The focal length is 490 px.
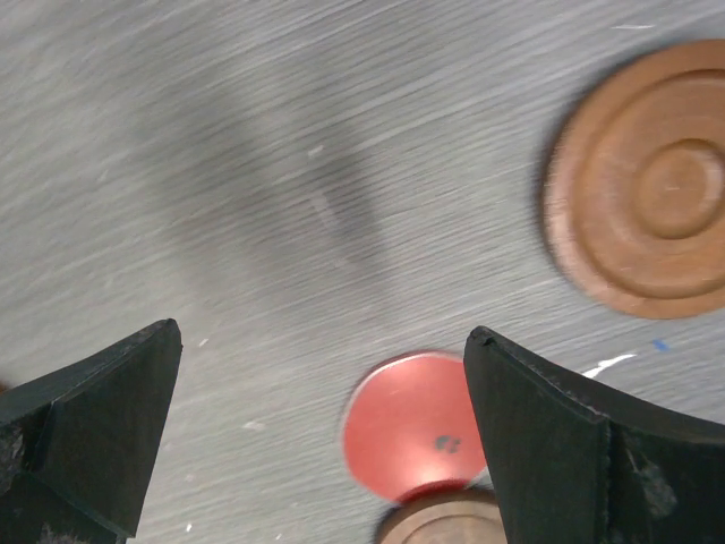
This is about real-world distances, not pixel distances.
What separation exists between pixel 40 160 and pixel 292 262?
0.387 ft

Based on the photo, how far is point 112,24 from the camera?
7.41 inches

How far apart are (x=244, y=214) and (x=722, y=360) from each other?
0.228m

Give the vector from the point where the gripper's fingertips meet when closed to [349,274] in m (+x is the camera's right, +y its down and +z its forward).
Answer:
(0.007, -0.019, 0.071)

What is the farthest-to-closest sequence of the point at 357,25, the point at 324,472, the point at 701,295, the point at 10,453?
1. the point at 324,472
2. the point at 701,295
3. the point at 357,25
4. the point at 10,453

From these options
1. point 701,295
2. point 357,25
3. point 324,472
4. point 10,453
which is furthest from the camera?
point 324,472

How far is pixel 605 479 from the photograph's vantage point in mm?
76

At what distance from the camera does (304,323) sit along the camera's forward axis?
0.226m

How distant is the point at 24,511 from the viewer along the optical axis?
2.78 inches

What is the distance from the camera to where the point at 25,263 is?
21.5 centimetres

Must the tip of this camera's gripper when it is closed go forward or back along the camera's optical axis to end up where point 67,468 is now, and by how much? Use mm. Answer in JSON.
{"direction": "back", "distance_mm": 66}

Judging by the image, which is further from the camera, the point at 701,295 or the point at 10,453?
the point at 701,295

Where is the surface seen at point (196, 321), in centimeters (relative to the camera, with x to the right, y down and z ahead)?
(-7.8, 2.3, 22.5)

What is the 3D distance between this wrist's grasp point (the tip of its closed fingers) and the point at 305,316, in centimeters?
7.8

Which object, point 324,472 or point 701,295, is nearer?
point 701,295

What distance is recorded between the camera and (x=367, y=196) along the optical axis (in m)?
0.210

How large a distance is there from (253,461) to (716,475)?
0.227m

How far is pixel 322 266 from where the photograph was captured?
218 millimetres

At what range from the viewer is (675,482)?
62mm

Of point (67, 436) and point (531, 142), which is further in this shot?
point (531, 142)

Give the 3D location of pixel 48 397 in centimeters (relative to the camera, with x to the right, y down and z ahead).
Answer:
(-5.7, 2.3, 8.4)

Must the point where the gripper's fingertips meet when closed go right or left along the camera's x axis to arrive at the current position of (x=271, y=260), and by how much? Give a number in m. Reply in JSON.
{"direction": "left", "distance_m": 0.028}

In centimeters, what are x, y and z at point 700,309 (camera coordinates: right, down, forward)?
(14.3, 1.6, 21.6)

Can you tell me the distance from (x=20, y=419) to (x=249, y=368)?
0.529 ft

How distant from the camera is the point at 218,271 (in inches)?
8.59

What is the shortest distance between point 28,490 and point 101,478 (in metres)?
0.025

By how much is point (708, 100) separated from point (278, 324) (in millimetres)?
195
